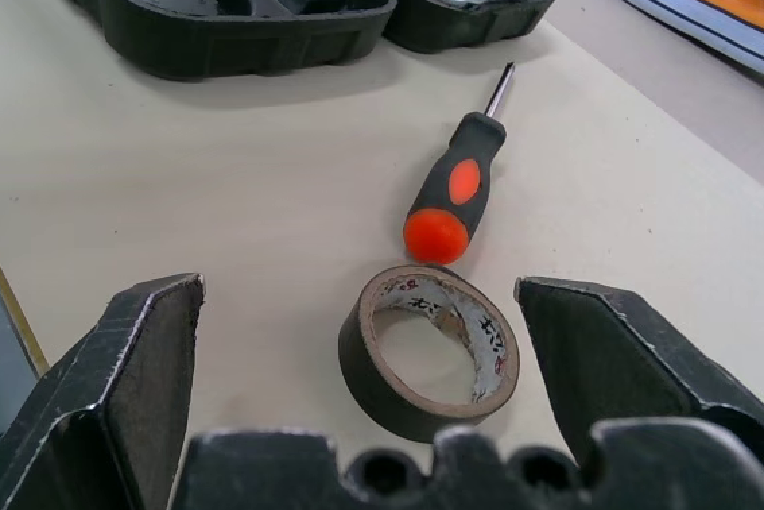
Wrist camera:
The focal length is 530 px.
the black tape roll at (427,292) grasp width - 4.8 cm
